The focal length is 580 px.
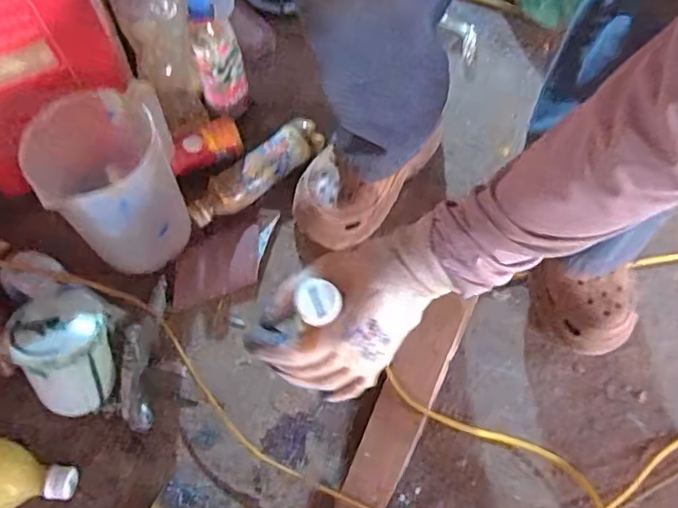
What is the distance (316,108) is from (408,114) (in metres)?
0.280

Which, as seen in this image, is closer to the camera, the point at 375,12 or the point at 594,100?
the point at 594,100

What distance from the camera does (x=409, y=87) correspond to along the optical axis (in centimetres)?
63.0

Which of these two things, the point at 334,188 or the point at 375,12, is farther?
the point at 334,188

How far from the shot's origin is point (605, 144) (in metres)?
0.298

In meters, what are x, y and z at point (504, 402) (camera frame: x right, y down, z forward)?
(0.199, 0.177, 0.694)

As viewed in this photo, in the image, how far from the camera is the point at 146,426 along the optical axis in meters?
0.660

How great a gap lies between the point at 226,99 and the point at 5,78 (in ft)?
0.898

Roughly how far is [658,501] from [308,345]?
500 mm

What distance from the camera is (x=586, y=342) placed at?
65.7 cm

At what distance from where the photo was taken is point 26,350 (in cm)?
54.5

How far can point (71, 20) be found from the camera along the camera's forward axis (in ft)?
2.003

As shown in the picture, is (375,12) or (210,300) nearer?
(375,12)

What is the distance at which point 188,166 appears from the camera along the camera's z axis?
0.786m

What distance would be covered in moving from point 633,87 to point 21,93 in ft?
2.004

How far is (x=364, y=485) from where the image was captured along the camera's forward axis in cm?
64.1

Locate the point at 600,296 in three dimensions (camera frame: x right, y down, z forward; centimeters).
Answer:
(30.8, 4.9, 67.2)

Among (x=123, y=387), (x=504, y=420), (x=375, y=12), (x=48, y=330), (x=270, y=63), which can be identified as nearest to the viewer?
(x=375, y=12)

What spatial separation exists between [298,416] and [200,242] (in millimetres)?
247

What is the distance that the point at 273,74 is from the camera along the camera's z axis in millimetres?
902

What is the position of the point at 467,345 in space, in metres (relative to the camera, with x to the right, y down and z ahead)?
(0.160, 0.112, 0.714)

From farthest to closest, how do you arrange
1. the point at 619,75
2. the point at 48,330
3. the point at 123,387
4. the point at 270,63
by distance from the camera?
the point at 270,63
the point at 123,387
the point at 48,330
the point at 619,75

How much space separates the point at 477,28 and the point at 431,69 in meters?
0.361
